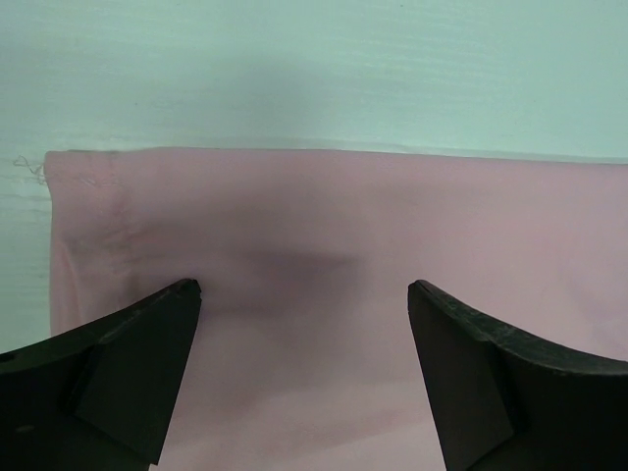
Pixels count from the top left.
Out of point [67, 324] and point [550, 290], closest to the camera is point [67, 324].
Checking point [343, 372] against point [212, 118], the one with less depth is point [212, 118].
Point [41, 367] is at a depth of 7 centimetres.
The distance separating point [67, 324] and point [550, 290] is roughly 22 centimetres.
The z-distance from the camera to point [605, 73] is 18 centimetres.
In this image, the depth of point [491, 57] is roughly 16 centimetres.
